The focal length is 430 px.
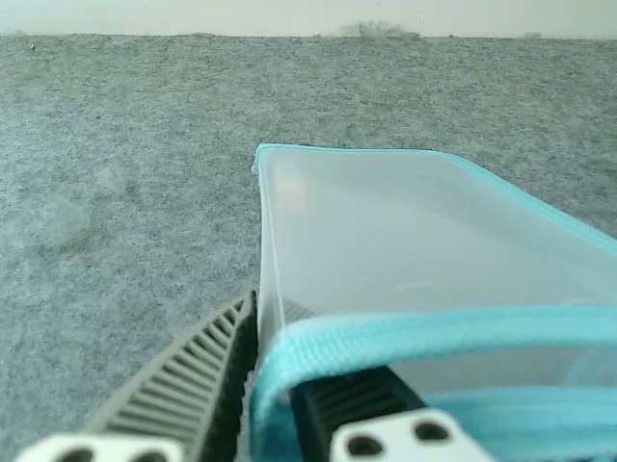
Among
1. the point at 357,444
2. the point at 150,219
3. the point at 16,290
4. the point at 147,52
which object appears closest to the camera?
the point at 357,444

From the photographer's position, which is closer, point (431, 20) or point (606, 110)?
point (606, 110)

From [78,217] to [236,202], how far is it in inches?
3.70

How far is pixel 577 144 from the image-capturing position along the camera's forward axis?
0.307 metres

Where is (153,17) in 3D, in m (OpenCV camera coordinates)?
(-0.140, -0.197, 0.399)

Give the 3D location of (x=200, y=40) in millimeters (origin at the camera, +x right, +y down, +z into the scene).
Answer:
(-99, -178, 404)

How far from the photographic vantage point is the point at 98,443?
0.233 feet

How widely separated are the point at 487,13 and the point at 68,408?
1.423 ft

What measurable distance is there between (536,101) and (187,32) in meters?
0.310

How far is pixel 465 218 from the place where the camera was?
0.237 m

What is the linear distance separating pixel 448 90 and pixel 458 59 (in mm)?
53

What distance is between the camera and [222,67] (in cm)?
37.3

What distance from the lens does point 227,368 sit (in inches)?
3.77

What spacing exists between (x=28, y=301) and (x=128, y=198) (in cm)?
8.1

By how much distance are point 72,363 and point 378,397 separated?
170 mm

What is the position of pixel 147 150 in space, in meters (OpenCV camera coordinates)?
(-0.110, -0.057, 0.302)

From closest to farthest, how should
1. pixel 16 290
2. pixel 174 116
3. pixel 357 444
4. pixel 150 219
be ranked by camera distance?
pixel 357 444
pixel 16 290
pixel 150 219
pixel 174 116

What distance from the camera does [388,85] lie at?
357 mm

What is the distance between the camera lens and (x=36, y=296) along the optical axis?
8.87 inches

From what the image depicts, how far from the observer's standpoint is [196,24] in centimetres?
40.3

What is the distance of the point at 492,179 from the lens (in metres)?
0.275

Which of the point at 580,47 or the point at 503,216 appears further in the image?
the point at 580,47

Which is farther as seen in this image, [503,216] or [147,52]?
[147,52]
